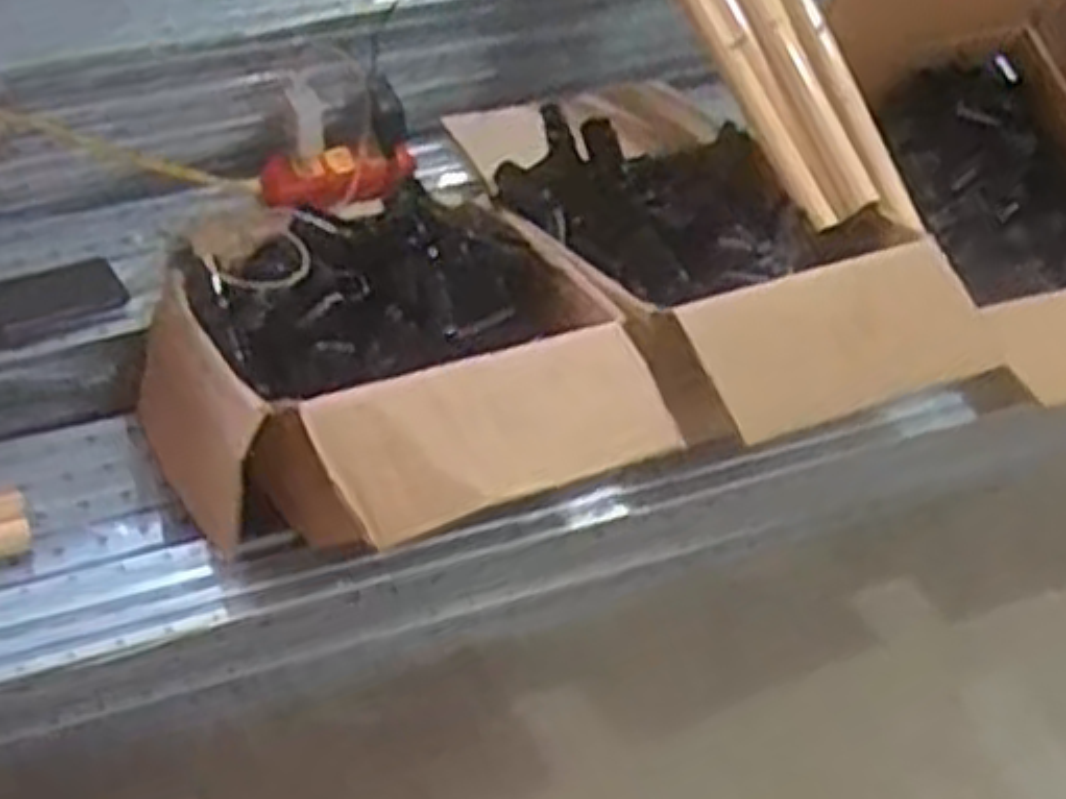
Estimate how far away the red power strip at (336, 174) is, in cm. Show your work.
Edges: (257, 190), (415, 165)
Physical span ≈ 16.7 cm
Apparent span = √((415 - 257)² + (190 - 165)²) = 160 px
Focal length ≈ 1460 px
Distance from the camera = focal length · physical span / apparent span = 1460 · 16.7 / 160 = 152.4 cm
